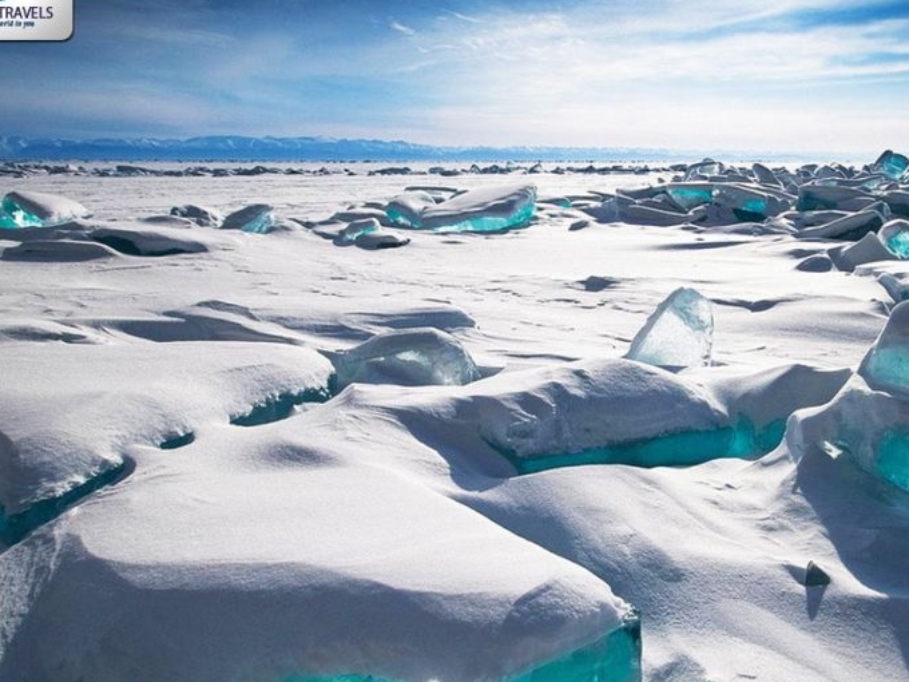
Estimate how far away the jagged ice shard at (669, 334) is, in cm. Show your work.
Edge pixels: (624, 354), (711, 354)
Physical size ≈ 25.8 cm
Size in pixels = 711 − 624 = 87 px
Focal length ≈ 830 px
Distance from the camera = focal length × physical size / size in pixels = 830 × 25.8 / 87 = 246.1 cm
